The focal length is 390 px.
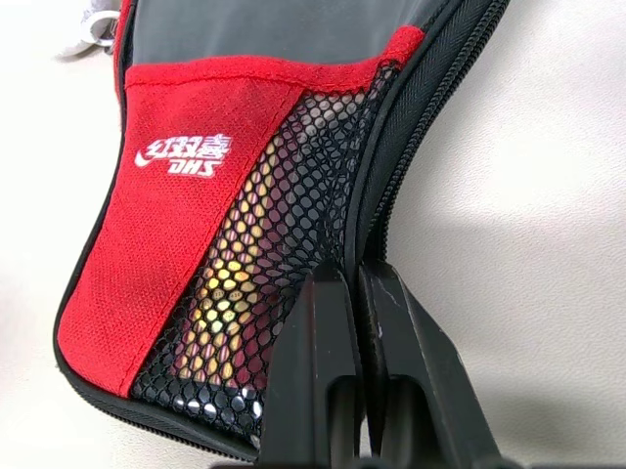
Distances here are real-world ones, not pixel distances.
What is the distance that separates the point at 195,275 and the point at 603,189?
0.124 m

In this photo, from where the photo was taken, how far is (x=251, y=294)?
10.9 centimetres

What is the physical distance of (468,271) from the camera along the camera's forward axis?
117 mm

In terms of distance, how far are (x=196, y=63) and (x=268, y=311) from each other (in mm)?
103

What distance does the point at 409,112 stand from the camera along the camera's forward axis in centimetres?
10.0

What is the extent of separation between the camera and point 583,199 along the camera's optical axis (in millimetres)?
113

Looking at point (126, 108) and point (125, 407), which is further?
point (126, 108)

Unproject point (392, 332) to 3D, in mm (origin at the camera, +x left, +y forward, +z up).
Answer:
(-15, 67, -17)

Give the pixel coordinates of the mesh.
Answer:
(229, 282)

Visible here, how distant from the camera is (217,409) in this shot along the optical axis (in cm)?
9.8

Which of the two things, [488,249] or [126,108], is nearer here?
[488,249]

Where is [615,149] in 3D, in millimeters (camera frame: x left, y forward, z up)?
(-93, 115, 26)

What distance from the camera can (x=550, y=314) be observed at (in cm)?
10.8

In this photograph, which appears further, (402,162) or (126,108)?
(126,108)

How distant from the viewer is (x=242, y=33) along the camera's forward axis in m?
0.147

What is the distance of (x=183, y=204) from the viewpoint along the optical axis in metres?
0.124

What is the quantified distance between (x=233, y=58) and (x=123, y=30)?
0.078 metres

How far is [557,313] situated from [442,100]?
0.068m
